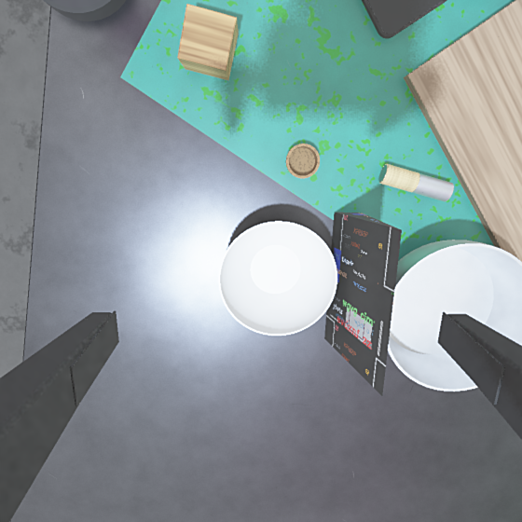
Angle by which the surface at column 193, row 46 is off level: 0°
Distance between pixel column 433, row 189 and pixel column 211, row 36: 231 mm
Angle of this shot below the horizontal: 76°
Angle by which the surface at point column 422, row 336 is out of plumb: 90°
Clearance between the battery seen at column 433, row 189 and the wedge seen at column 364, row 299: 31 mm
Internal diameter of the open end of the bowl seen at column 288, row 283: 104 mm
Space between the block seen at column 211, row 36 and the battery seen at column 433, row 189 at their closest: 160 mm
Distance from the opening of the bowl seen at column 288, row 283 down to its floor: 38 mm
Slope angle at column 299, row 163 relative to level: 0°
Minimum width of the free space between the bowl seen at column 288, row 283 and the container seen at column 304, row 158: 44 mm
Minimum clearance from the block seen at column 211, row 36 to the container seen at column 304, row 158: 81 mm
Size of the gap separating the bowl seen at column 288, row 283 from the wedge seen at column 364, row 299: 10 mm
